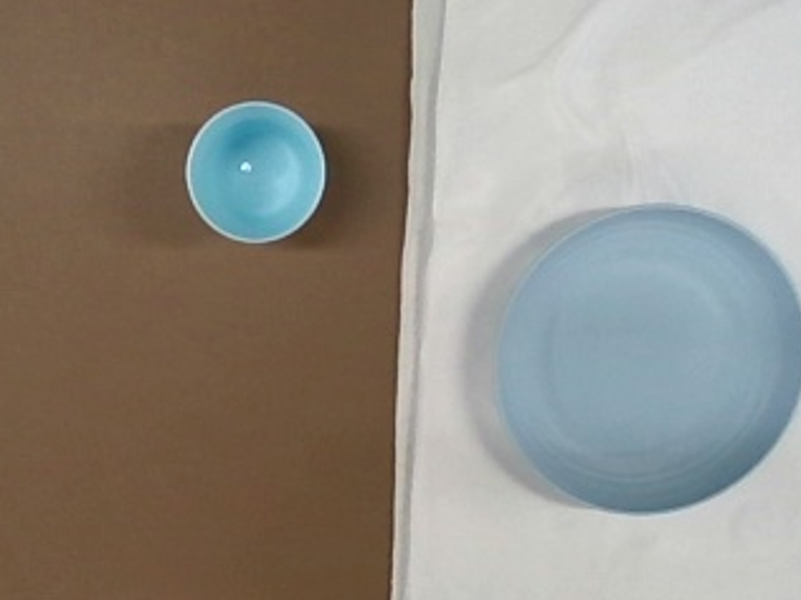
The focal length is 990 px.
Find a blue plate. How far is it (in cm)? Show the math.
Location: (655, 325)
Endpoints: (538, 469), (762, 245)
Apparent span = √((762 − 538)² + (469 − 245)²) = 317 px
True span ≈ 20.0 cm
Distance from the camera = focal length × true span ÷ apparent span = 990 × 20.0 ÷ 317 = 62.5 cm
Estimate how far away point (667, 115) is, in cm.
61.0
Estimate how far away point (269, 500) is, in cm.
66.4
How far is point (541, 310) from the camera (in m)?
0.628
